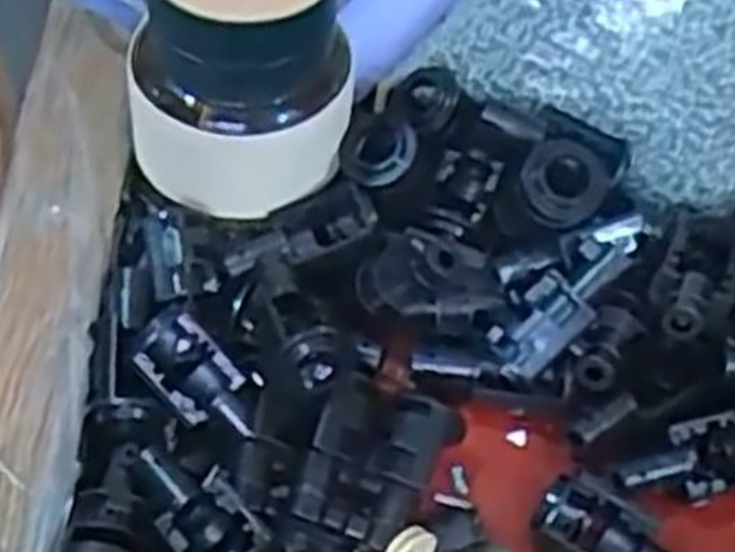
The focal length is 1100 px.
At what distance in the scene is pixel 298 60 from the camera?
360mm

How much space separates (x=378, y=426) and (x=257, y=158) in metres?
0.096

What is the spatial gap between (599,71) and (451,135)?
5.5 cm

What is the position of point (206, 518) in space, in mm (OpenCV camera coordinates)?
(-48, 73, 326)

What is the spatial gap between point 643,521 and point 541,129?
138mm

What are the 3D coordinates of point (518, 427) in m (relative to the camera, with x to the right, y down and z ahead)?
(0.050, 0.051, 0.375)

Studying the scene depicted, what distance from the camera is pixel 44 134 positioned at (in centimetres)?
41.8

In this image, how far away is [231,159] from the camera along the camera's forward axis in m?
0.363

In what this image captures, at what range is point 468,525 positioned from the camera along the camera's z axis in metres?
0.352

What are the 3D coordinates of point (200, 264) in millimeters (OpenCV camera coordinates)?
(-56, -4, 366)

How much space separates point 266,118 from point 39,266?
3.78 inches

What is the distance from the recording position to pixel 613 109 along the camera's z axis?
397 millimetres

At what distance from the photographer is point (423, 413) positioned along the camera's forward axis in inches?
13.61

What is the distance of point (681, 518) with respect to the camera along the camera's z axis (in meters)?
0.361

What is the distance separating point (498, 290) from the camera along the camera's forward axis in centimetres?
37.5

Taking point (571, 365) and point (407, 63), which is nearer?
point (571, 365)

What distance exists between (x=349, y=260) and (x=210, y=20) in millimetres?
94

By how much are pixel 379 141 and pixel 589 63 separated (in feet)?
0.253

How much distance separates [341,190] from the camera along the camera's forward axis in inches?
15.23

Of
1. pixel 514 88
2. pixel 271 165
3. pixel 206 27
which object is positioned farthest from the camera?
pixel 514 88

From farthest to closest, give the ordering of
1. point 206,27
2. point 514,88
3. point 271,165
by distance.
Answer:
point 514,88 → point 271,165 → point 206,27

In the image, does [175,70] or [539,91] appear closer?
[175,70]

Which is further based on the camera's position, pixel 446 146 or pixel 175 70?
pixel 446 146
